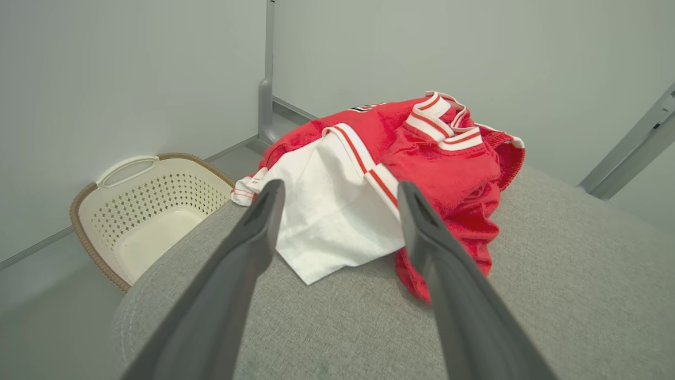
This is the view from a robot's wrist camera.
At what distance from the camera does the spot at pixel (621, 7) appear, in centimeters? 47.4 cm
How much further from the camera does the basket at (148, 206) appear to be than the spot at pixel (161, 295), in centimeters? 40.0 cm
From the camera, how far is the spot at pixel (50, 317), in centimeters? 43.7 cm
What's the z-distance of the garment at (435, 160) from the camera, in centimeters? 21.1 cm
